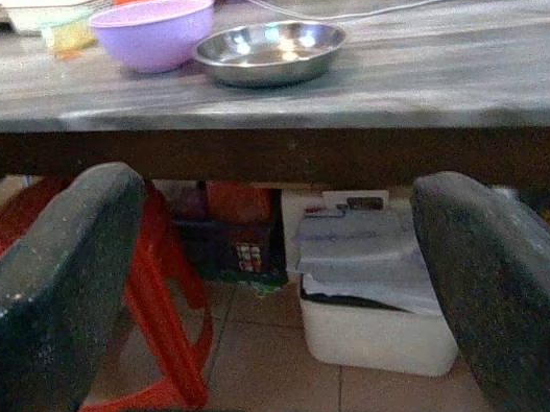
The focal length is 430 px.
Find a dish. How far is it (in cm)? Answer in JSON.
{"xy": [268, 49], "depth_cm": 46.8}
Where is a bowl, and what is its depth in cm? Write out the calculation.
Location: (151, 30)
Endpoints: (99, 44), (212, 25)
Size in pixels = √((212 − 99)² + (44 − 25)²) = 115 px
Actual size ≈ 12.3 cm
Distance = focal length × actual size / size in pixels = 430 × 12.3 / 115 = 46.0 cm
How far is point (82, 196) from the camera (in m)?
0.08
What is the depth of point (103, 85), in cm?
46.9
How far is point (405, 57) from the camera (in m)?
0.42
